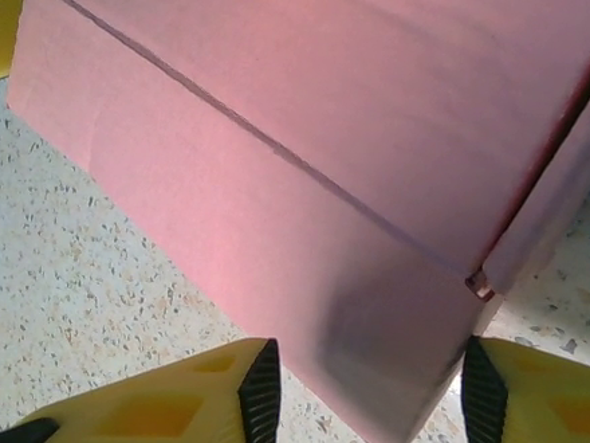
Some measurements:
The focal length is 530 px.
Q: I'm trying to aim at the pink paper box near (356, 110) — tell me the sideways and up/down shift.
[1] left 0.00 metres and up 0.04 metres
[2] left 0.00 metres and down 0.04 metres
A: [1]
Q: How much further along its pointing direction must the tool tip go to reach the level of the pink paper box? No need to be exact.
A: 0.02 metres.
